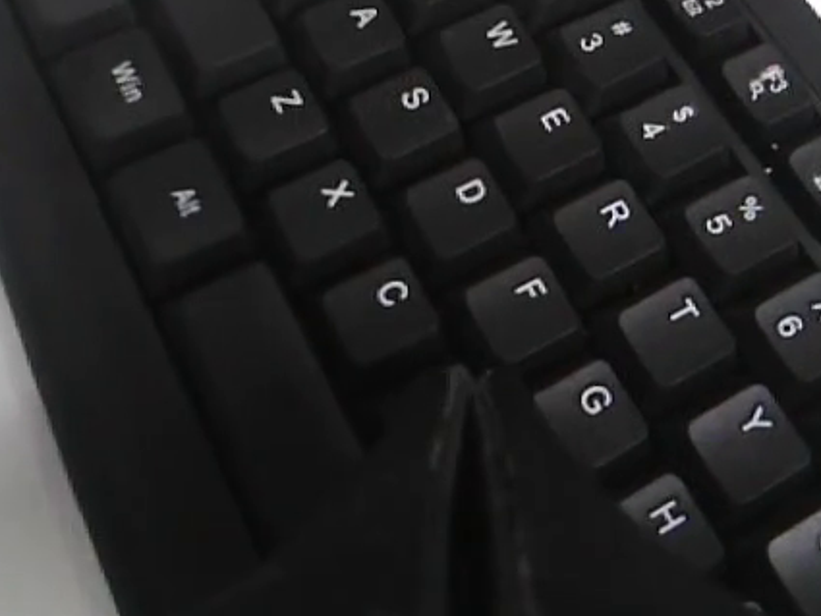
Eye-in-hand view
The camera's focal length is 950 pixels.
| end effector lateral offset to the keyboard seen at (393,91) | left by 1.1 centimeters |
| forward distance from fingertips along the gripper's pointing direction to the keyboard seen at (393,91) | 5.8 centimeters |
